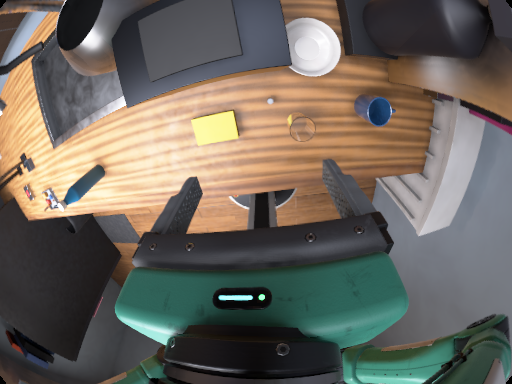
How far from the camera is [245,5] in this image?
0.686ft

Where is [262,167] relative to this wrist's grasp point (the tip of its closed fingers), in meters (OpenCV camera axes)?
(0.019, -0.069, 0.465)

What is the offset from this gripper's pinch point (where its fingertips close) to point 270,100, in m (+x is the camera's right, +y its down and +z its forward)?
(0.037, -0.239, 0.316)

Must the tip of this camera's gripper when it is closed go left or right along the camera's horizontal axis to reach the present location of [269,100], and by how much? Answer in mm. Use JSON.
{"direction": "right", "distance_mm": 34}

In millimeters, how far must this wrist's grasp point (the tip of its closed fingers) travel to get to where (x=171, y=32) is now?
312

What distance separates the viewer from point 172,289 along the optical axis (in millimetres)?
58

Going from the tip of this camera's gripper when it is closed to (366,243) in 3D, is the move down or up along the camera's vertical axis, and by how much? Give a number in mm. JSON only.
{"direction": "down", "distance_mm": 32}

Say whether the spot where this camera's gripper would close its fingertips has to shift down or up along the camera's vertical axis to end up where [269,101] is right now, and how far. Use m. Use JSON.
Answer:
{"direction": "up", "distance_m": 0.237}

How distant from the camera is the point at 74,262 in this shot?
1.565 m

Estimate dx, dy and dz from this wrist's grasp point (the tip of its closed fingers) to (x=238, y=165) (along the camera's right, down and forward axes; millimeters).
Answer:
(-61, -76, 463)

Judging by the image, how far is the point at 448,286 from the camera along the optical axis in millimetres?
628

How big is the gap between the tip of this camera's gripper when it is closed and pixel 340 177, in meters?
0.069

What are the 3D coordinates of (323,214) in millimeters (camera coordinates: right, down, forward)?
(712, 237, 1908)

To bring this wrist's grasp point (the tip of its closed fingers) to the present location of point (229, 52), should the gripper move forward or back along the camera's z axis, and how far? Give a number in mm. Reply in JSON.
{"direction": "forward", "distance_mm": 89}

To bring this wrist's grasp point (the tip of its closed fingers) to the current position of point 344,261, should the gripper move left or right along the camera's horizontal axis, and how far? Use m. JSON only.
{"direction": "right", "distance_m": 0.028}

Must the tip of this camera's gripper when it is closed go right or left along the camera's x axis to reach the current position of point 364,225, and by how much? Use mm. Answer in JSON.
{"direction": "right", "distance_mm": 42}
